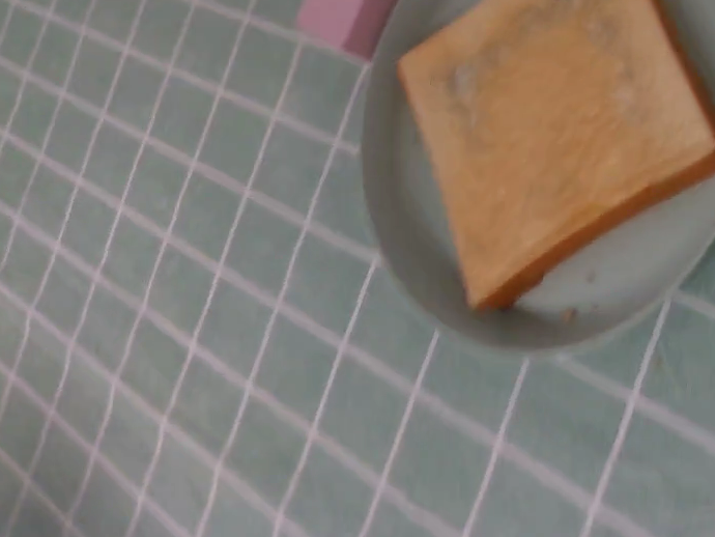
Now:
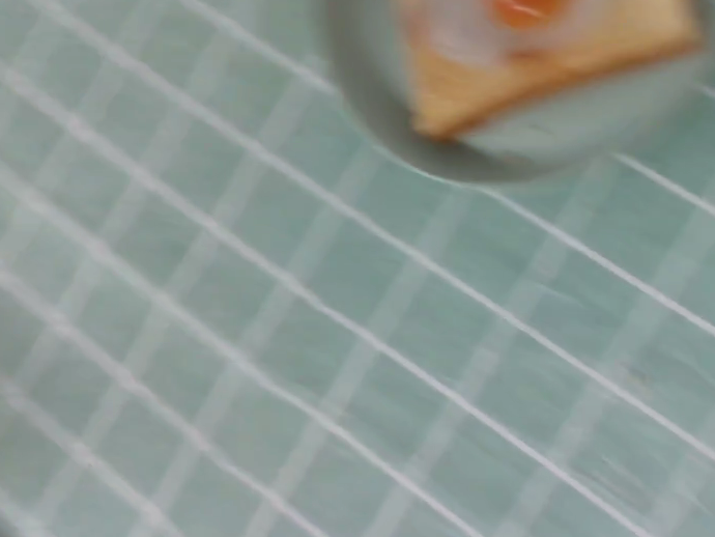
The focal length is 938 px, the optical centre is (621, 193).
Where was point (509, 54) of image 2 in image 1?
[546, 205]
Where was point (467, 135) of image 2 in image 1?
[522, 298]
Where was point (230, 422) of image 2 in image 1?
out of view
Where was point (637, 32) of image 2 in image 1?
[665, 157]
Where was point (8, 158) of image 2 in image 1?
[144, 386]
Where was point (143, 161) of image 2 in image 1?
[248, 372]
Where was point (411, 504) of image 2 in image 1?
out of view
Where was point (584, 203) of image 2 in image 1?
[651, 354]
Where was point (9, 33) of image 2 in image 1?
[137, 268]
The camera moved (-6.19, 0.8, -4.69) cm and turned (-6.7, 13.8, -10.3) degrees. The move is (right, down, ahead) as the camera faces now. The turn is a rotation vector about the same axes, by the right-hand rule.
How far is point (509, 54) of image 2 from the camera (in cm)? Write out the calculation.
In image 1: (546, 205)
Lens distortion: small
Without the rotation = (546, 205) rotated by (6.7, -13.8, 10.3) degrees = (318, 57)
Parallax in x = 318 - 509 = -191 px
Pixels from centre = 318 - 621 = -303 px
Depth = (focal length * move right - pixels from centre * move ahead) / parallax = (938 * (-6.19) - (-303) * (-4.69)) / (-191) = (-5806.22 - 1421.07) / (-191) = -7227.29 / (-191) = 37.8 cm
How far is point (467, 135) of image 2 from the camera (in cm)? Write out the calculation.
In image 1: (522, 298)
Lens distortion: small
Without the rotation = (522, 298) rotated by (6.7, -13.8, 10.3) degrees = (277, 149)
Parallax in x = 277 - 467 = -190 px
Pixels from centre = 277 - 621 = -344 px
Depth = (focal length * move right - pixels from centre * move ahead) / parallax = (938 * (-6.19) - (-344) * (-4.69)) / (-190) = (-5806.22 - 1613.36) / (-190) = -7419.58 / (-190) = 39.1 cm
